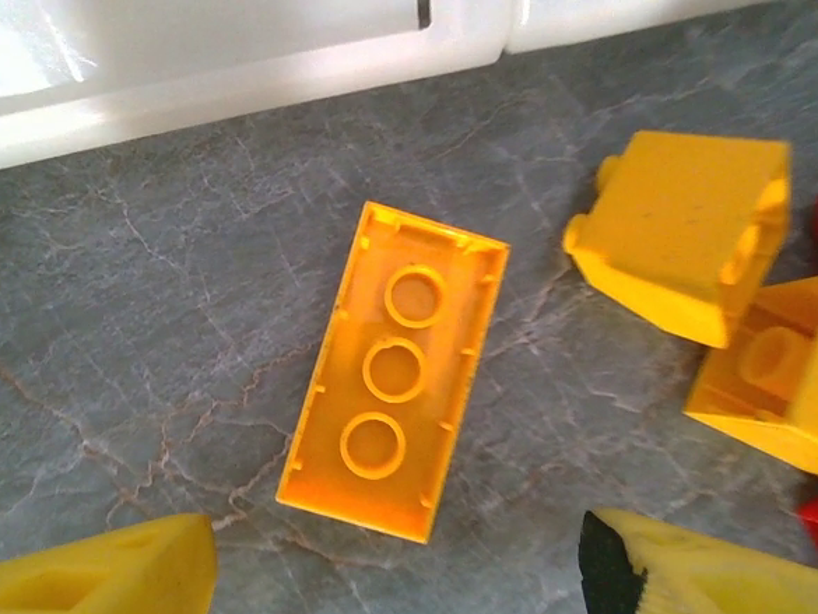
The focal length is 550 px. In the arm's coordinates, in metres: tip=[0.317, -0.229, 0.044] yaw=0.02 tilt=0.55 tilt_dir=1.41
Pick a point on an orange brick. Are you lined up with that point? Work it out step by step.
Orange brick: at (395, 371)
Where the gripper would land: (382, 516)
Offset right in the picture ≈ 0.004 m
Offset up in the picture ≈ 0.029 m
Picture right, in the arm's axes = (cos(yaw), sin(yaw)) = (cos(0.02), sin(0.02)) = (1.000, 0.020)
Picture up, in the arm's axes = (-sin(yaw), cos(yaw)) = (-0.020, 1.000)
Move = offset right · picture right + offset up · picture up = 0.004 · (1.000, 0.020) + 0.029 · (-0.020, 1.000) = (0.003, 0.029) m
Target = tip + move = (0.317, -0.229) + (0.003, 0.029) = (0.320, -0.200) m
Length of the move = √(0.003² + 0.029²) = 0.029 m
Lined up (within 0.02 m)? 0.029 ≥ 0.02, so no
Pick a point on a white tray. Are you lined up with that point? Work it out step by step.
White tray: at (221, 63)
Where the gripper would land: (382, 516)
Offset right in the picture ≈ -0.027 m
Offset up in the picture ≈ 0.081 m
Picture right, in the arm's axes = (cos(yaw), sin(yaw)) = (cos(0.02), sin(0.02)) = (1.000, 0.020)
Picture up, in the arm's axes = (-sin(yaw), cos(yaw)) = (-0.020, 1.000)
Move = offset right · picture right + offset up · picture up = -0.027 · (1.000, 0.020) + 0.081 · (-0.020, 1.000) = (-0.029, 0.080) m
Target = tip + move = (0.317, -0.229) + (-0.029, 0.080) = (0.288, -0.149) m
Length of the move = √((-0.029)² + 0.080²) = 0.085 m
Lined up (within 0.02 m)? 0.085 ≥ 0.02, so no
